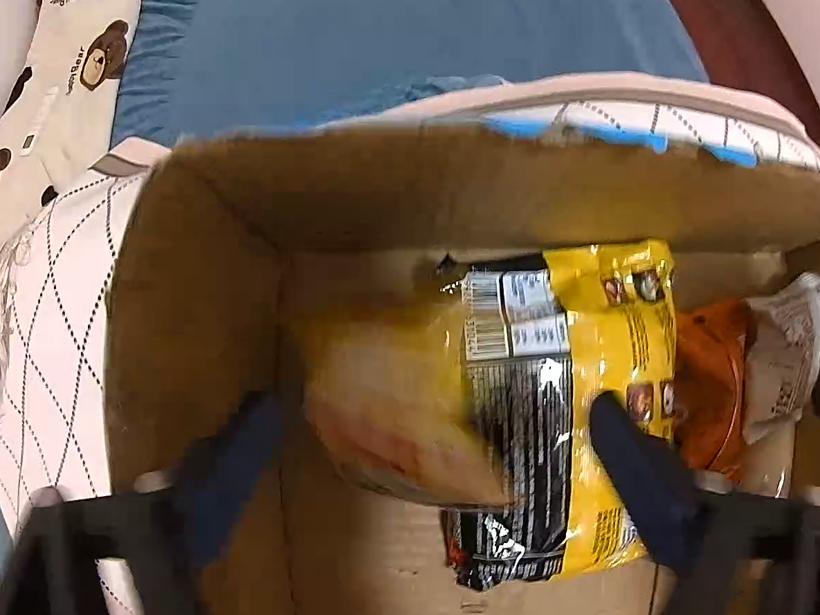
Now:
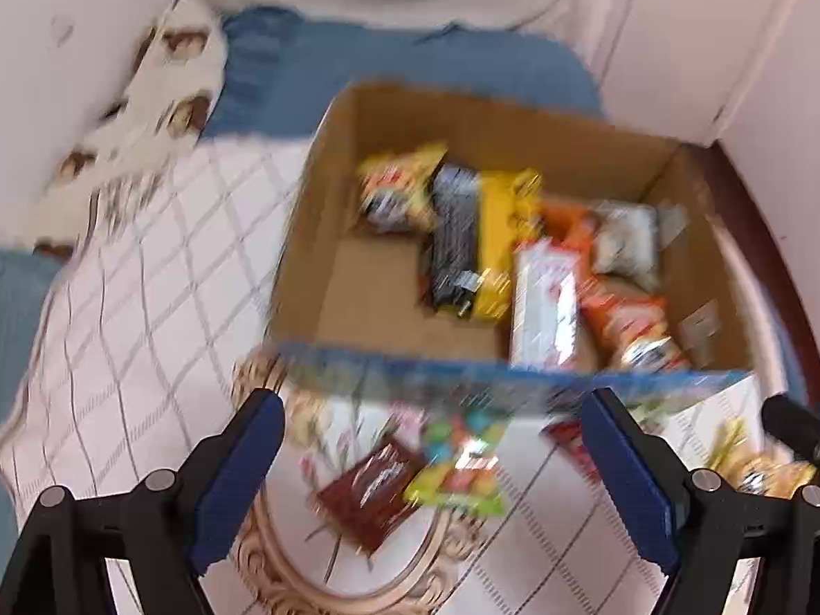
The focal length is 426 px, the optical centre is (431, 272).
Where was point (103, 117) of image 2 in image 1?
[11, 96]
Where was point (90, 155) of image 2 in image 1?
[4, 153]
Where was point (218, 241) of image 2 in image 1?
[107, 440]
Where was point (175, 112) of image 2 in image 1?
[87, 58]
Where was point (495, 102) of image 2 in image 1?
[642, 153]
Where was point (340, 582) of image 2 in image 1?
out of view
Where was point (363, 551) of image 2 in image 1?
out of view
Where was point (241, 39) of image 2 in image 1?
out of view
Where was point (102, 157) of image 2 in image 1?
[15, 151]
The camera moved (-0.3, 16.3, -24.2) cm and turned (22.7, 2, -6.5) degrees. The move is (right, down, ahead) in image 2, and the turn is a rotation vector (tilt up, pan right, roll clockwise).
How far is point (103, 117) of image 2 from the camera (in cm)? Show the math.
Match in image 1: (11, 96)
Lens distortion: too large to triangulate
Depth by eye ~ 87.1 cm
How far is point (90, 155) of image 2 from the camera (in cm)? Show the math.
Match in image 1: (4, 153)
Lens distortion: too large to triangulate
Depth by eye ~ 78.1 cm
